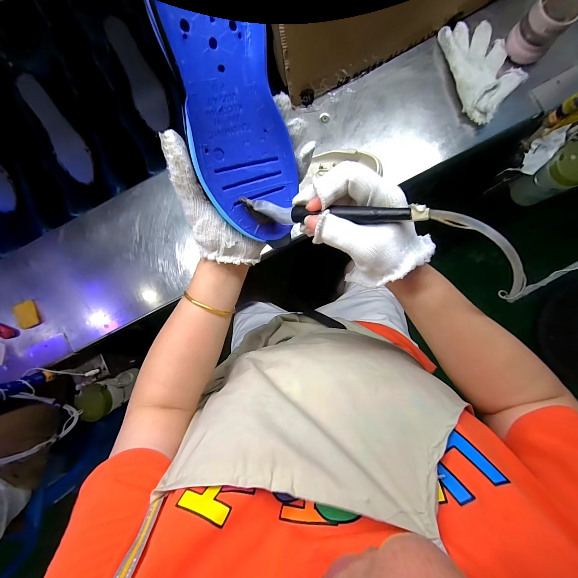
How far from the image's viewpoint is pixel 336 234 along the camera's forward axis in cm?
21.1

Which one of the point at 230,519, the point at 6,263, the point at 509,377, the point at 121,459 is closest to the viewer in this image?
the point at 230,519

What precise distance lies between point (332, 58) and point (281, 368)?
0.492m

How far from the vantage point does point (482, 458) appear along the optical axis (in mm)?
160

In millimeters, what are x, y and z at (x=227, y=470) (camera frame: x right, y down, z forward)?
(-40, 120, 171)

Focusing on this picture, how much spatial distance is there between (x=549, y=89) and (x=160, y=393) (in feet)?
2.509

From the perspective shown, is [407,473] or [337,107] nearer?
[407,473]

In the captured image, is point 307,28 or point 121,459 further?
point 307,28

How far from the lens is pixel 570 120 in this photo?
1.413 ft

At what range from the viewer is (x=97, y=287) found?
20.46 inches

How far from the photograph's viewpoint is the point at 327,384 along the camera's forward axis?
0.775 ft

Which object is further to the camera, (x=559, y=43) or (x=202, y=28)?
(x=559, y=43)

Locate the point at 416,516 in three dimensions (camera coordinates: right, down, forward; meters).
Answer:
(0.072, 0.129, 0.147)

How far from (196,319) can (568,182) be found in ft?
2.309

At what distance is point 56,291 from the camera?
527mm

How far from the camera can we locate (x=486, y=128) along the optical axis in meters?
0.455

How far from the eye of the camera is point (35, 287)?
53.1 centimetres

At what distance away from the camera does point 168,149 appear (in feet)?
0.694

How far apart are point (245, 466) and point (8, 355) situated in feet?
2.174

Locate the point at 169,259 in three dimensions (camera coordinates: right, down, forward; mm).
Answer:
(-232, -58, 502)

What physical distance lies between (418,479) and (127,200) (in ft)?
1.997

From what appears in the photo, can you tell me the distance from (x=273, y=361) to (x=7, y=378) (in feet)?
2.027

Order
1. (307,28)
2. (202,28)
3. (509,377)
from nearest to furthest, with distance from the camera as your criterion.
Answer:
1. (202,28)
2. (509,377)
3. (307,28)
